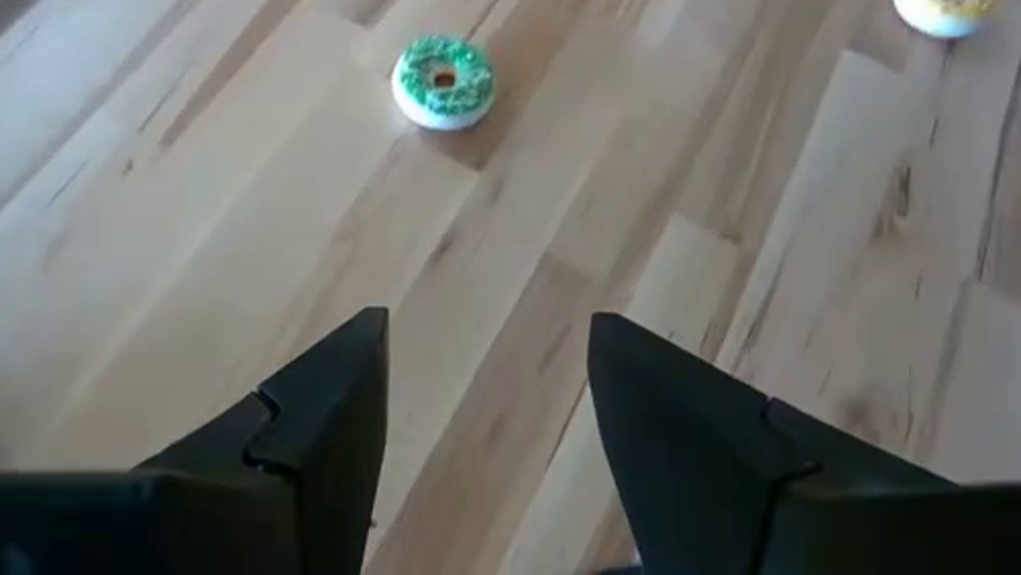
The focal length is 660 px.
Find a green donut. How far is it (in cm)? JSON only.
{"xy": [441, 58], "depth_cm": 32.7}
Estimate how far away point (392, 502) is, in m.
0.264
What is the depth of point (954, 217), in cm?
32.9
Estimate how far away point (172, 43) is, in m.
0.344
